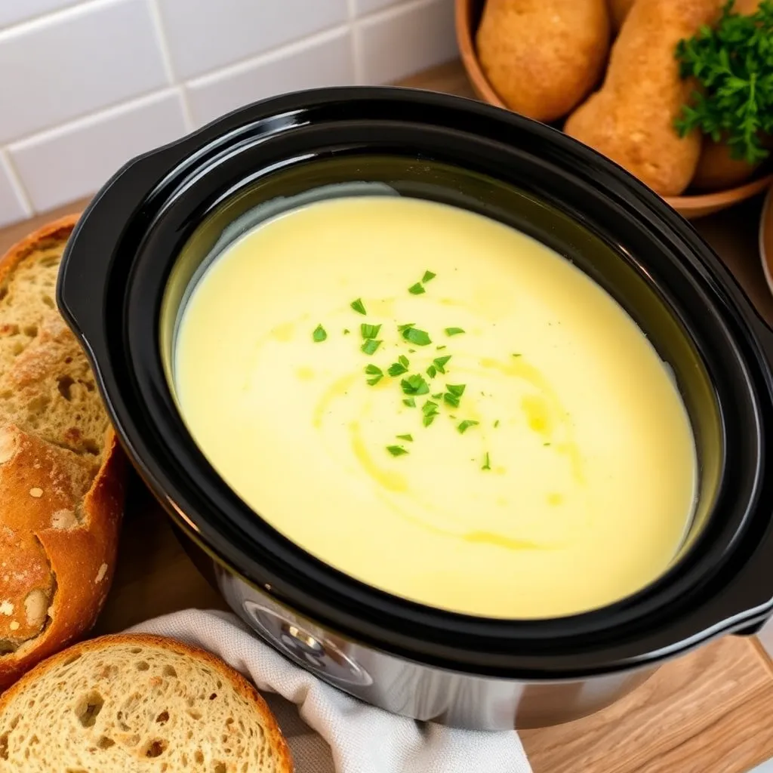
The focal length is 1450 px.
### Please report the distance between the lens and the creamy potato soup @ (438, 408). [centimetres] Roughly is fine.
About 69 centimetres.

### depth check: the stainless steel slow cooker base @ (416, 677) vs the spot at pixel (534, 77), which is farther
The spot at pixel (534, 77).

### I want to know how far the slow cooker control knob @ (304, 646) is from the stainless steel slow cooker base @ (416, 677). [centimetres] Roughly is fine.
About 6 centimetres.

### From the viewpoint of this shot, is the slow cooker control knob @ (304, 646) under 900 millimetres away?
Yep.

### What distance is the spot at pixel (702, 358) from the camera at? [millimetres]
About 665 millimetres.

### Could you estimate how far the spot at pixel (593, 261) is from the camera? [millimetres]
About 718 millimetres.

